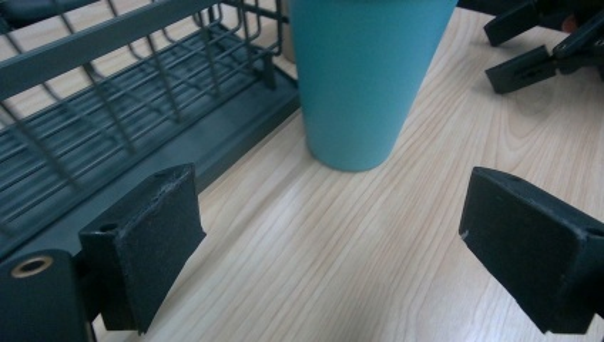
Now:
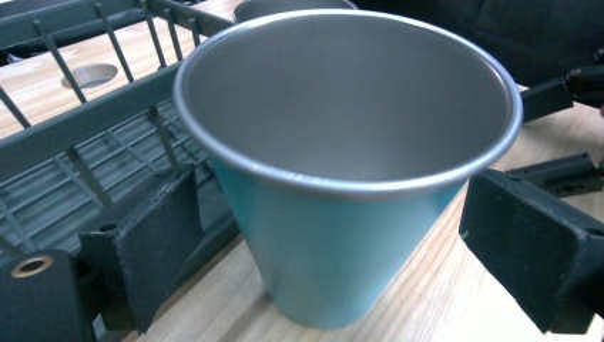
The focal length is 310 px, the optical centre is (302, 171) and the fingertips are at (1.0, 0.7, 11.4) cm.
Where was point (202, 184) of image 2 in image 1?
[249, 86]
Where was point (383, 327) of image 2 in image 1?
[397, 170]
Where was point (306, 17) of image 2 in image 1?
out of view
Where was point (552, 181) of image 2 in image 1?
[519, 71]
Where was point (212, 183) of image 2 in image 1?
[260, 83]
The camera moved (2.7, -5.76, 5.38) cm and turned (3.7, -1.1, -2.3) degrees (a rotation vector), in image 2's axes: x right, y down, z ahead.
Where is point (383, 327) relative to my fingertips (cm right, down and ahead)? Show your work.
In image 1: (397, 170)
Lens distortion: small
Corrected for the turn = (397, 170) rotated by (-3.7, 1.1, 2.3) degrees = (403, 194)
Disparity in y = 194 - 327 = -133 px
Pixels from centre = 194 - 171 = 23 px
Depth = (focal length × move down - pixels from centre × move ahead) / disparity = (310 × (-5.76) - 23 × 5.38) / (-133) = (-1785.6 - 123.74) / (-133) = -1909.34 / (-133) = 14.4 cm
Right of the camera = (x - centre x) × depth / focal length = (383 - 302) × 14.4 / 310 = 3.8 cm
Down from the camera = (y - centre y) × depth / focal length = (327 - 171) × 14.4 / 310 = 7.2 cm
Offset = (right, down, depth) - fingertips = (3.8, 7.2, 14.4) - (1.0, 0.7, 11.4) = (2.8, 6.5, 3.0) cm
Between the fingers? no
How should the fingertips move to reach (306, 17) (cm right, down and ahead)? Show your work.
In image 1: out of view, so can't triangulate
Depth by eye ≈ 10.1 cm
Right of the camera = (x - centre x) × depth / focal length = (306 - 302) × 10.1 / 310 = 0.1 cm
Down from the camera = (y - centre y) × depth / focal length = (17 - 171) × 10.1 / 310 = -5.0 cm
Offset = (right, down, depth) - fingertips = (0.1, -5.0, 10.1) - (1.0, 0.7, 11.4) = (-0.9, -5.7, -1.3) cm
Between the fingers? no
